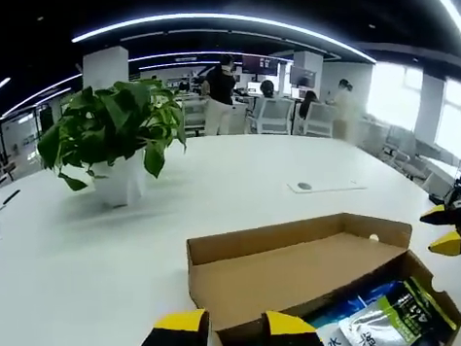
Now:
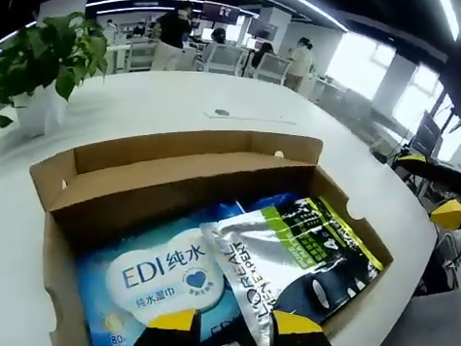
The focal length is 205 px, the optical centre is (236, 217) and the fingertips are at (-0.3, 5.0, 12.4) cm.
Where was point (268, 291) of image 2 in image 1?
out of view
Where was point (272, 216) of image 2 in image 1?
[386, 306]
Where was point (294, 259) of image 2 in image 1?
[401, 337]
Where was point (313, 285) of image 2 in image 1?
out of view
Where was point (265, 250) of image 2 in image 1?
[383, 334]
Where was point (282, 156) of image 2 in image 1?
[377, 240]
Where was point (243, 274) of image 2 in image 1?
out of view
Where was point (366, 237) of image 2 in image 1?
[445, 306]
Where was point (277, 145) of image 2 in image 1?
[371, 228]
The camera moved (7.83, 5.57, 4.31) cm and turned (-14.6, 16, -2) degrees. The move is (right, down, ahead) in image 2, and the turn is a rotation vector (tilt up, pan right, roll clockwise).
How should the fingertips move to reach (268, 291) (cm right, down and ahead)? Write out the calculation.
Match in image 1: out of view, so can't triangulate
Depth ~ 14.4 cm
Right of the camera ~ 2.4 cm
Down from the camera ~ 5.5 cm
Offset = (right, down, depth) - fingertips = (2.4, 5.5, 14.4) - (-0.3, 5.0, 12.4) = (2.7, 0.5, 2.0) cm
Is that point where the fingertips would close? no
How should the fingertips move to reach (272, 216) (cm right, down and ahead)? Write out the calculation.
Match in image 1: (386, 306)
Lens distortion: too large to triangulate
Depth ~ 19.8 cm
Right of the camera = (x - centre x) * depth / focal length = (272 - 236) * 19.8 / 205 = 3.5 cm
Down from the camera = (y - centre y) * depth / focal length = (216 - 217) * 19.8 / 205 = -0.1 cm
Offset = (right, down, depth) - fingertips = (3.5, -0.1, 19.8) - (-0.3, 5.0, 12.4) = (3.8, -5.1, 7.4) cm
Is that point where the fingertips would close? no
